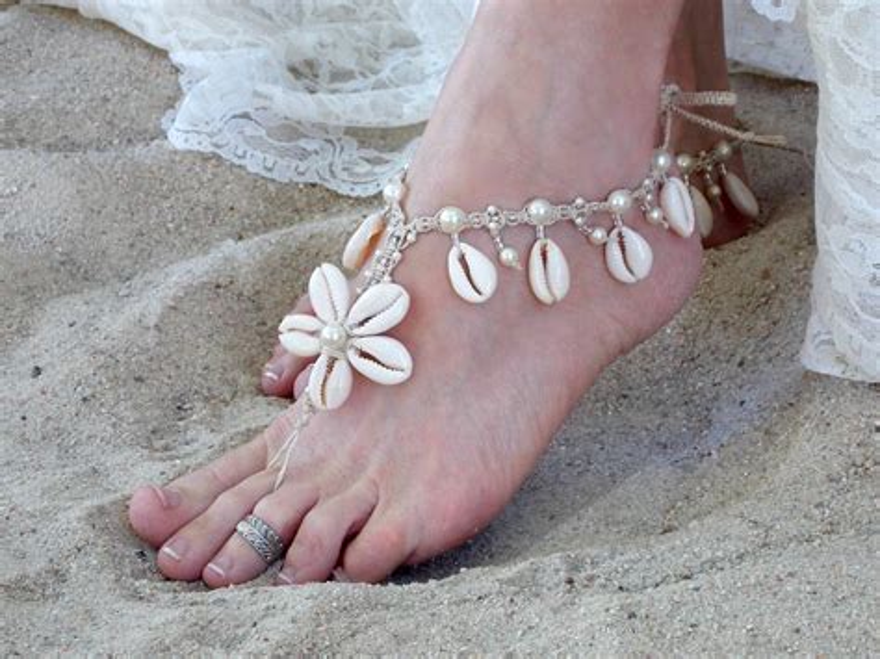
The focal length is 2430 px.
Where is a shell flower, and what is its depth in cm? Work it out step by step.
Position in the image: (348, 336)
Edge pixels: (333, 409), (344, 275)
Apparent span = √((344 - 333)² + (409 - 275)²) = 134 px
Real span ≈ 4.5 cm
Distance from the camera = focal length × real span / apparent span = 2430 × 4.5 / 134 = 81.6 cm
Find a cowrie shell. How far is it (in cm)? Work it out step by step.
Position in the image: (548, 271)
Edge pixels: (543, 238), (554, 303)
Apparent span = √((554 - 543)² + (303 - 238)²) = 66 px
Real span ≈ 2.2 cm
Distance from the camera = focal length × real span / apparent span = 2430 × 2.2 / 66 = 81.0 cm
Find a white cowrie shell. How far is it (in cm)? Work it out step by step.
Position in the image: (381, 359)
Edge pixels: (348, 348), (411, 372)
Apparent span = √((411 - 348)² + (372 - 348)²) = 67 px
Real span ≈ 2.2 cm
Distance from the camera = focal length × real span / apparent span = 2430 × 2.2 / 67 = 79.8 cm
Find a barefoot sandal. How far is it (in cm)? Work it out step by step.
Position in the image: (479, 275)
Edge pixels: (286, 349), (780, 138)
Apparent span = √((780 - 286)² + (349 - 138)²) = 537 px
Real span ≈ 18.2 cm
Distance from the camera = focal length × real span / apparent span = 2430 × 18.2 / 537 = 82.4 cm
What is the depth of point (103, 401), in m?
0.858
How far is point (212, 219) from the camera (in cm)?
101.5
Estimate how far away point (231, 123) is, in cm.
105.6
